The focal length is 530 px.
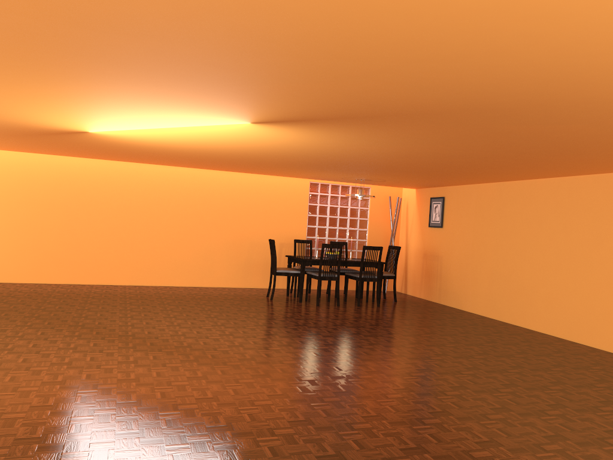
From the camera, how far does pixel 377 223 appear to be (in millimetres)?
8843

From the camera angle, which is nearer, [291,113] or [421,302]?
[291,113]

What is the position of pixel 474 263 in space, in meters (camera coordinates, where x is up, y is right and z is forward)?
(-0.45, 2.23, 7.06)

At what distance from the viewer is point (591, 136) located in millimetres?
3459

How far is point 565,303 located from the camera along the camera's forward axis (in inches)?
220

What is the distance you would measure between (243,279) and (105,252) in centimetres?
202

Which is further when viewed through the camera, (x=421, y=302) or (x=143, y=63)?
(x=421, y=302)

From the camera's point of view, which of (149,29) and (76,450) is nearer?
(149,29)

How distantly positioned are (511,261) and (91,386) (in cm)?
499

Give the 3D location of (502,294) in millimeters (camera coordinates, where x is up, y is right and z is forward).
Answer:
(-789, 2403, 6506)

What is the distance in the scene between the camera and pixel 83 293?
21.5ft

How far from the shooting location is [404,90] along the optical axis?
2.61 metres

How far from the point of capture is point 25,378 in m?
3.17

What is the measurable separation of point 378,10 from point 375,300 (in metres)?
6.28

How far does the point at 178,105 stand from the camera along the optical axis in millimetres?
3306

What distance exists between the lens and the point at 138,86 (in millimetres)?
2876

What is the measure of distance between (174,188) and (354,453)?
235 inches

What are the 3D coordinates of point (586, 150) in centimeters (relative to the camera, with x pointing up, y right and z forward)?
(60, 211, 399)

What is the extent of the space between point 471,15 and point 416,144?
2557mm

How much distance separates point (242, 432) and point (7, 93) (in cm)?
248

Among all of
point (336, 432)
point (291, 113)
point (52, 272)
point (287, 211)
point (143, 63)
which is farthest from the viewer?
point (287, 211)

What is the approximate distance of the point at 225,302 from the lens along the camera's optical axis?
21.7 ft

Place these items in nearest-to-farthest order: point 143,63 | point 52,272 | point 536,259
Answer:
point 143,63 < point 536,259 < point 52,272
